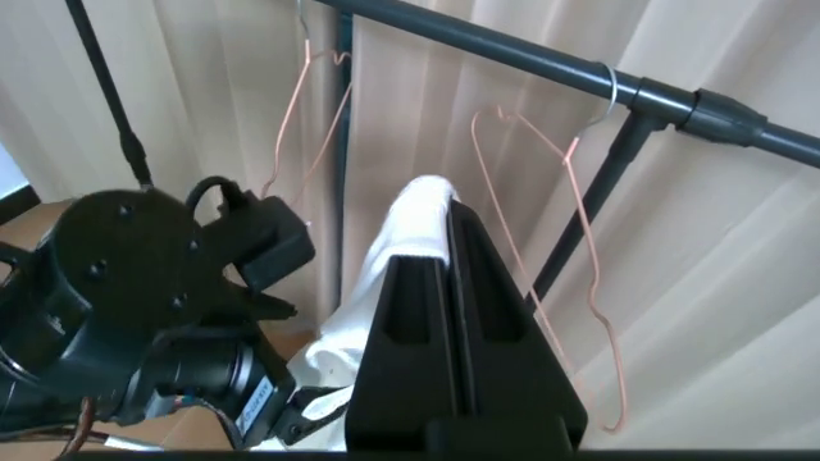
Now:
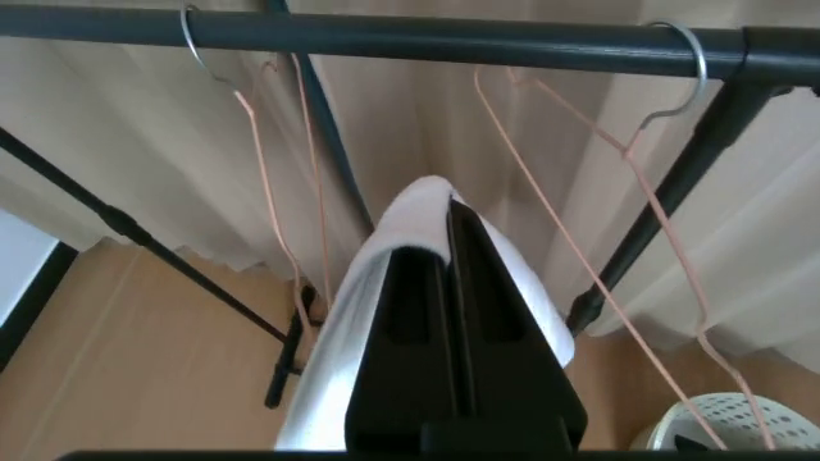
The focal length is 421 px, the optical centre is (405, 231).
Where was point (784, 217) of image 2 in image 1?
[685, 334]
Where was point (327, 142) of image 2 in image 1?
[336, 154]
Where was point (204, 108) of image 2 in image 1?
[248, 91]
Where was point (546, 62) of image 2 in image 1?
[528, 68]
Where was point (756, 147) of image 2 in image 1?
[667, 252]
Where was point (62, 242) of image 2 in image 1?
[30, 186]
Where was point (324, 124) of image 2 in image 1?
[341, 136]
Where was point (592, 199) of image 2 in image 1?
[537, 270]
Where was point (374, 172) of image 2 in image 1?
[366, 193]
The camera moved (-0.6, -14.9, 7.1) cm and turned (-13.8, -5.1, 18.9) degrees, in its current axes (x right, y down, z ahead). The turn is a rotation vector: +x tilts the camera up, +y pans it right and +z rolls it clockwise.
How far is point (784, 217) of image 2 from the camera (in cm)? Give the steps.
In image 1: (685, 334)
Lens distortion: small
Corrected for the turn = (685, 334) rotated by (13.8, 5.1, -18.9) degrees = (744, 128)
Parallax in y = 128 − 217 = -89 px
Pixels from centre = 128 − 231 = -103 px
Depth = (focal length × move down − pixels from centre × move ahead) / parallax = (421 × (-14.9) − (-103) × 7.1) / (-89) = (-6272.9 − (-731.3)) / (-89) = -5541.6 / (-89) = 62.3 cm
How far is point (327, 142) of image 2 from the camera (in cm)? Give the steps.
In image 1: (336, 154)
Lens distortion: small
Corrected for the turn = (336, 154) rotated by (13.8, 5.1, -18.9) degrees = (331, 69)
Parallax in y = 69 − 142 = -73 px
Pixels from centre = 69 − 231 = -162 px
Depth = (focal length × move down − pixels from centre × move ahead) / parallax = (421 × (-14.9) − (-162) × 7.1) / (-73) = (-6272.9 − (-1150.2)) / (-73) = -5122.7 / (-73) = 70.2 cm
